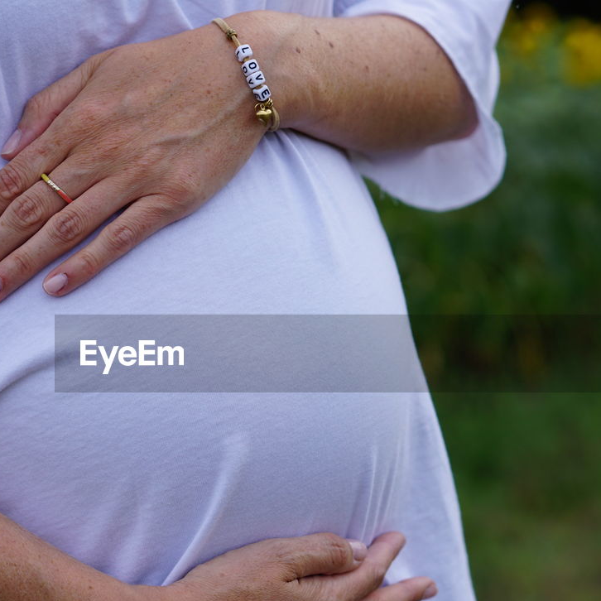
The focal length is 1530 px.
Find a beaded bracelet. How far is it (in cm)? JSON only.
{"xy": [253, 79], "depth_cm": 70.6}
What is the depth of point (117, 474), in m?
0.665
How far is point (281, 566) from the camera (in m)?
0.680
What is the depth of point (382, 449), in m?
0.717
